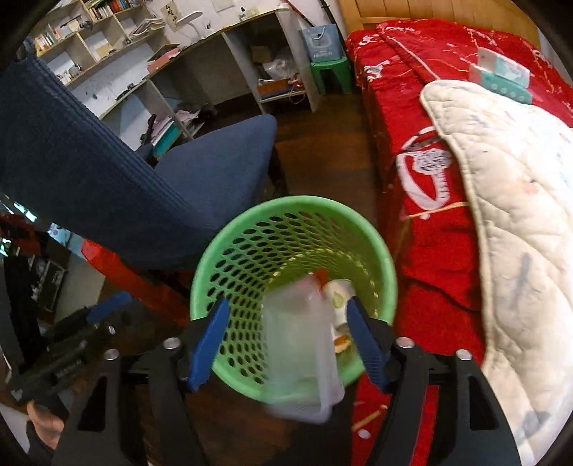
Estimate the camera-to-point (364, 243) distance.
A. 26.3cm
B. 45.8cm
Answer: A.
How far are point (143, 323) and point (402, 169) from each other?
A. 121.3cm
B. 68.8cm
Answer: A.
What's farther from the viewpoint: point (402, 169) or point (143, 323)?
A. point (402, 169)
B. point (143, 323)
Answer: B.
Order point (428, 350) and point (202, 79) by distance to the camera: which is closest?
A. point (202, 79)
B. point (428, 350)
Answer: B.
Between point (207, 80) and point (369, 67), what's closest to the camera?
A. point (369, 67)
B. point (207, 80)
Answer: A.
